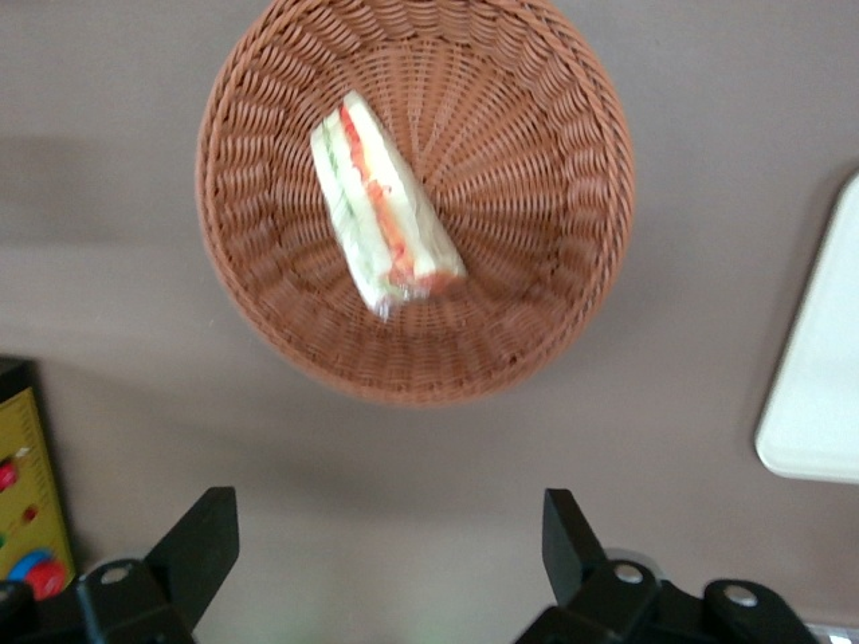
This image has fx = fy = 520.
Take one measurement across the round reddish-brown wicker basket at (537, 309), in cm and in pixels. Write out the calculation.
Real span ~ 29.0 cm
Edges: (197, 201), (632, 201)
Apparent span = 632 - 197 = 435 px
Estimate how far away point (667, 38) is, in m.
0.35
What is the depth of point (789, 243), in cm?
38.8
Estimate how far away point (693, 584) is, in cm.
51.3
